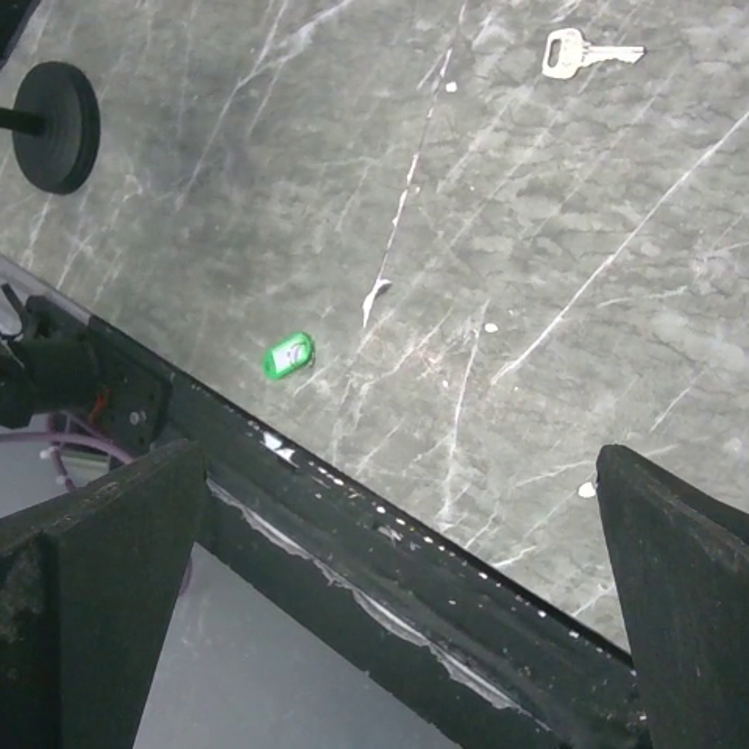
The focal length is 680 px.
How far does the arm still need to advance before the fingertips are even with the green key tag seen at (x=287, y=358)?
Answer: about 9.1 inches
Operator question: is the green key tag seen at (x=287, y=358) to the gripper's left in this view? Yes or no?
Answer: yes
